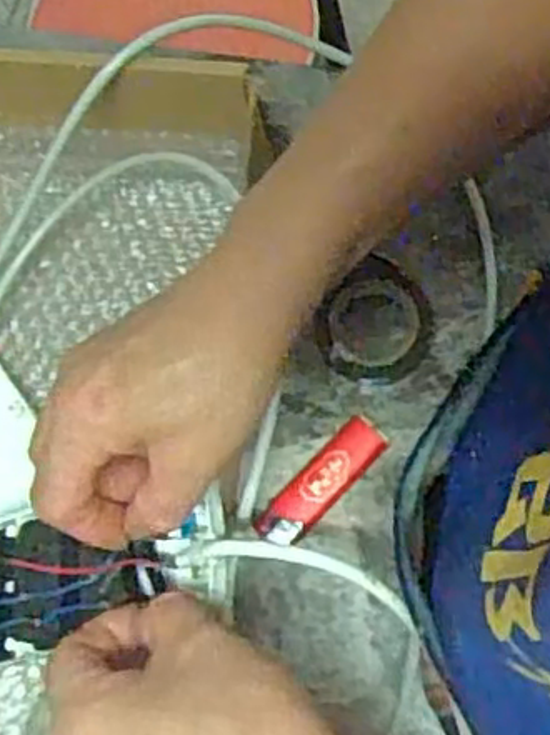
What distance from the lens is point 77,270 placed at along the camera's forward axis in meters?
0.573

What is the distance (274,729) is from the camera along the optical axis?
1.099 feet

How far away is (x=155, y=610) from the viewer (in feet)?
1.286

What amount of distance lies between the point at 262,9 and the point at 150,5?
4.64 inches

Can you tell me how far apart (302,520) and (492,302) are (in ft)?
0.528

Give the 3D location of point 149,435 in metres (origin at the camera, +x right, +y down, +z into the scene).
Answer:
(-0.046, 0.024, 0.377)

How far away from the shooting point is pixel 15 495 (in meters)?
0.533

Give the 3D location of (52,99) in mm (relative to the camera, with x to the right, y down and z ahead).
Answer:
(-117, -143, 527)

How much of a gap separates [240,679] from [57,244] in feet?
1.017

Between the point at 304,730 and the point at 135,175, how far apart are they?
1.126 ft

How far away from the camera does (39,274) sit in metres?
0.572

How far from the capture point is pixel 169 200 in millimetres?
577

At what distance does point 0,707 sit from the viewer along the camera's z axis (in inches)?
20.39

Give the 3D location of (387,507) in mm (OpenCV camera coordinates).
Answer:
(60, 73, 536)

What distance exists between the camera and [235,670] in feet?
1.157

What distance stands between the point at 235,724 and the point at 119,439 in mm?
107

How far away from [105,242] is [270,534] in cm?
19.0

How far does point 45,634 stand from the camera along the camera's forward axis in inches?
18.01
